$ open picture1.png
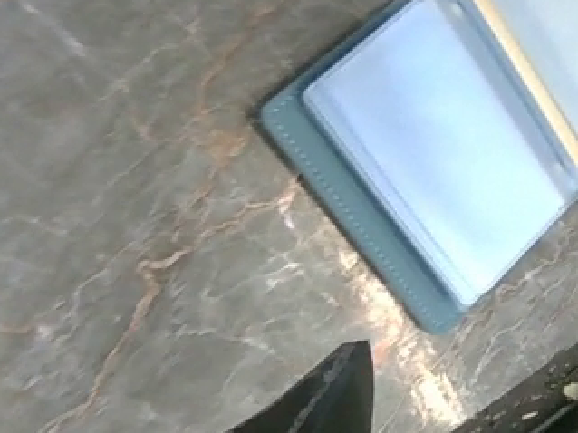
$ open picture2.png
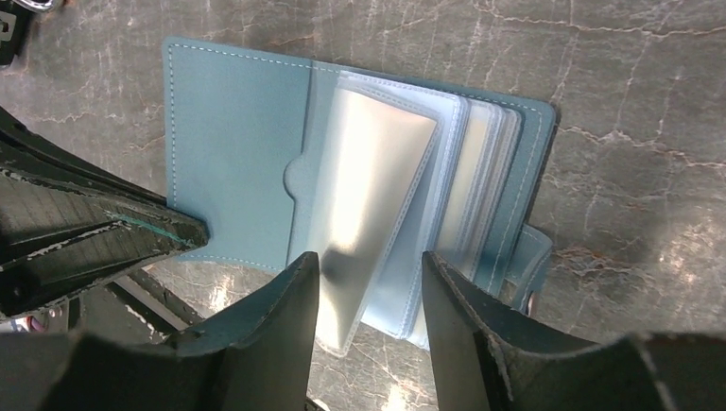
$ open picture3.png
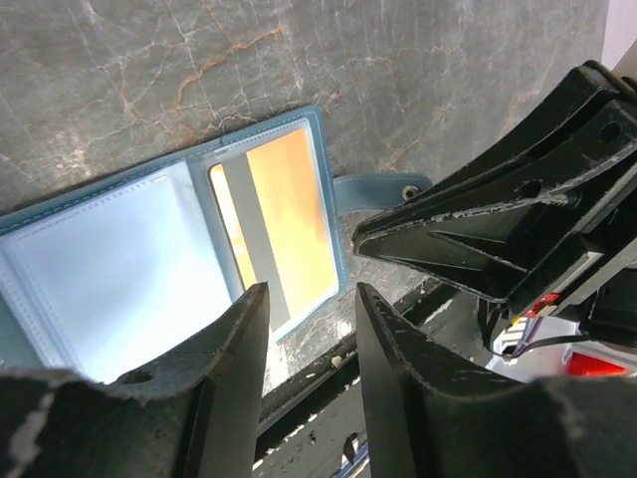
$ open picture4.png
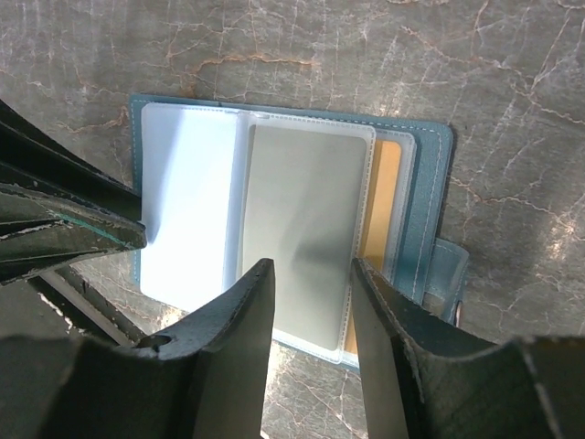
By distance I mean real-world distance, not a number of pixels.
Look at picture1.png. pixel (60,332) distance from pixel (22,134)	5.9 centimetres.
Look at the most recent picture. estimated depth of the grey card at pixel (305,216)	16.3 centimetres.
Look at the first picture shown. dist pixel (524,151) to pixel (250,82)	9.9 centimetres.
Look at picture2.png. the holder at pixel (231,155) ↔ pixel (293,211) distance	3.7 centimetres.
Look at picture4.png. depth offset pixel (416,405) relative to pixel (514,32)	-6.7 centimetres.
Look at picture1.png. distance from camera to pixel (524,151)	28.1 centimetres.
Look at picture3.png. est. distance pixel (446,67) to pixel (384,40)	7.2 centimetres.
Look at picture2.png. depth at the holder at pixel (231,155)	18.2 centimetres.
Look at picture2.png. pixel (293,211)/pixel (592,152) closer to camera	Pixel (592,152).
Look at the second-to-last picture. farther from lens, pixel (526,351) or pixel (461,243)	Pixel (526,351).
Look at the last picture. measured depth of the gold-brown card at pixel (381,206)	14.9 centimetres.
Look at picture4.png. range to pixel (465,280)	14.1 centimetres.
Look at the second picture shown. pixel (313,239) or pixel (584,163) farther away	Pixel (313,239).
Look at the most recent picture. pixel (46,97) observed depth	24.7 centimetres.
